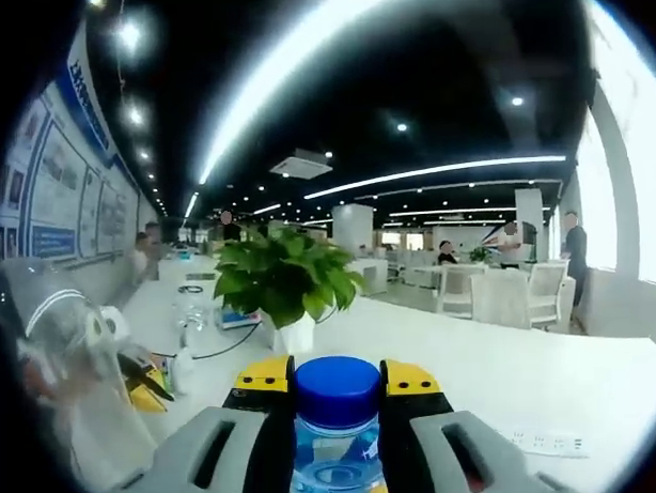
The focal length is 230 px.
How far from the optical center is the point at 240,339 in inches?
22.97

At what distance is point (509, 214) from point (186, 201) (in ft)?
26.27

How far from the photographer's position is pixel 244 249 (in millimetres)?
479

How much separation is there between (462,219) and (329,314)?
5177 millimetres

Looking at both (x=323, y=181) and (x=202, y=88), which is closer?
(x=202, y=88)

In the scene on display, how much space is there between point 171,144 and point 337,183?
355.5 cm

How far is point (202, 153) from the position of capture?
340.4cm

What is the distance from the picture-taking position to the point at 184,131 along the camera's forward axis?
2.70 meters

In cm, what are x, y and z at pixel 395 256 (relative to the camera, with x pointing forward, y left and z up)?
(500.8, -154.9, -22.0)

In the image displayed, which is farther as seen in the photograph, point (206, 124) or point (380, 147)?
point (380, 147)

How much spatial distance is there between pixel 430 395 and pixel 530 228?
415.9 cm

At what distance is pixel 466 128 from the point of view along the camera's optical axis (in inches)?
99.22

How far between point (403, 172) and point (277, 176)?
2.61 metres

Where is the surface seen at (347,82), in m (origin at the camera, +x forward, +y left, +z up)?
(2.110, -0.197, 1.897)

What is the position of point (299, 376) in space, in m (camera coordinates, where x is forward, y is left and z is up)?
(0.080, 0.012, -0.052)

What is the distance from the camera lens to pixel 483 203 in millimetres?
4530

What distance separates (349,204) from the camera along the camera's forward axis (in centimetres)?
546.1

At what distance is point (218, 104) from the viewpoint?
2282 mm

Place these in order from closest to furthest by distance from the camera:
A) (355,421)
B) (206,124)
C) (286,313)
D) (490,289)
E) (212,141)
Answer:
(355,421) → (286,313) → (490,289) → (206,124) → (212,141)

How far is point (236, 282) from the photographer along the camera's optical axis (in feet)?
1.34

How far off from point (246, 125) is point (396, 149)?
245.4 centimetres

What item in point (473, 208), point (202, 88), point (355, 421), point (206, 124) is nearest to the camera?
point (355, 421)

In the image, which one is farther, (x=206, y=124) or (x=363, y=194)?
(x=363, y=194)
